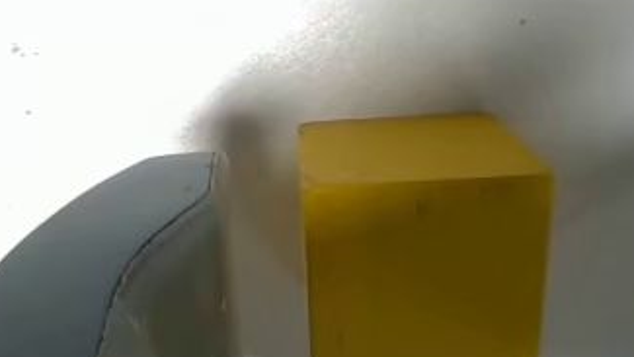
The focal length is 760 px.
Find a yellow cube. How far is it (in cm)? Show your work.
Position in the image: (422, 250)
Opposite edges: (304, 256), (548, 250)
Span in pixels = √((548 − 304)² + (256 − 250)²) = 244 px
Physical span ≈ 3.8 cm
Distance from the camera = focal length × physical span ÷ span in pixels = 760 × 3.8 ÷ 244 = 11.8 cm
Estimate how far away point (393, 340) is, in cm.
12.3
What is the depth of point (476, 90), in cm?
15.1
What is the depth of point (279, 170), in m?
0.160
